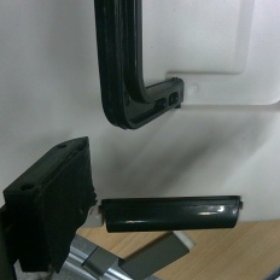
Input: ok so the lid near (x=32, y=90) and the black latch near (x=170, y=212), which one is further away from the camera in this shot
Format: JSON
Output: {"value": "black latch"}
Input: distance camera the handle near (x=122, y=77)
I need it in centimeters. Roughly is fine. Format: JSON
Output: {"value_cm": 7}
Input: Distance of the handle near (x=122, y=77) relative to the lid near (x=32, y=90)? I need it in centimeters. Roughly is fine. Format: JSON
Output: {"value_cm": 6}
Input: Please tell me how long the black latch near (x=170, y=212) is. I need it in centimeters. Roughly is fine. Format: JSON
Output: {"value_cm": 7}
